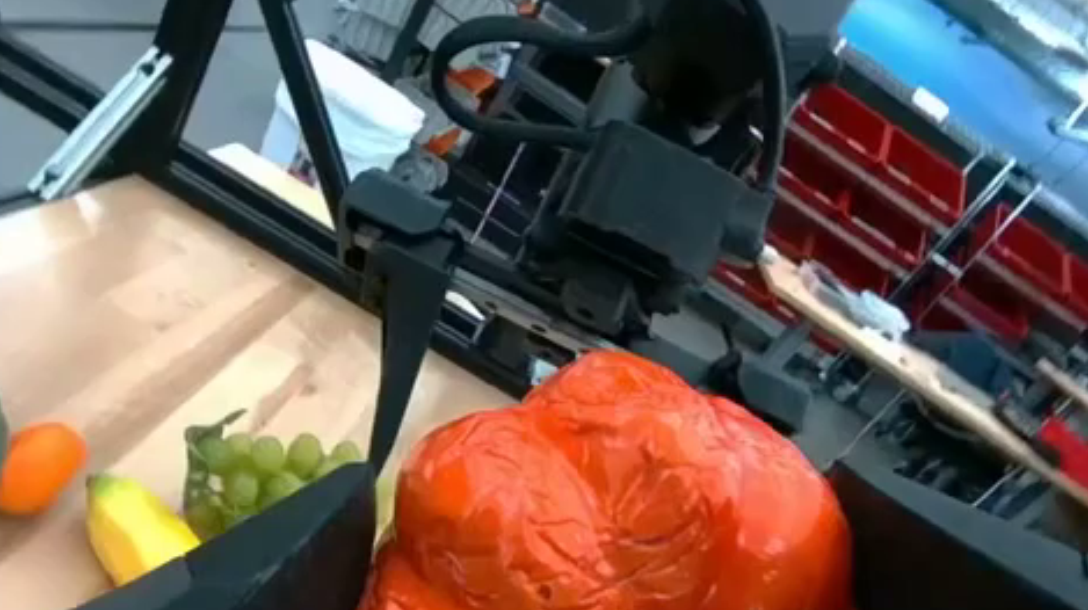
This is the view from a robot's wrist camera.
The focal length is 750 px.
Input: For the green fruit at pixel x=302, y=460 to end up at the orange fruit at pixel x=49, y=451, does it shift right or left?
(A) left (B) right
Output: (A) left
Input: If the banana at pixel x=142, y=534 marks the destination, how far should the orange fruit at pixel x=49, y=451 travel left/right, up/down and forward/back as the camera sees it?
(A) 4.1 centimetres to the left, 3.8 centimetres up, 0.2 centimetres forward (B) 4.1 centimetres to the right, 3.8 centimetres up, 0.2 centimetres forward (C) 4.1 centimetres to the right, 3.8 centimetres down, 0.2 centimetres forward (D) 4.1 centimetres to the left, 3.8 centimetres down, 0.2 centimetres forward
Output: (C) 4.1 centimetres to the right, 3.8 centimetres down, 0.2 centimetres forward
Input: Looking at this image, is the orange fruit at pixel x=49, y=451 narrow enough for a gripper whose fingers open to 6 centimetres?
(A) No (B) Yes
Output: (B) Yes
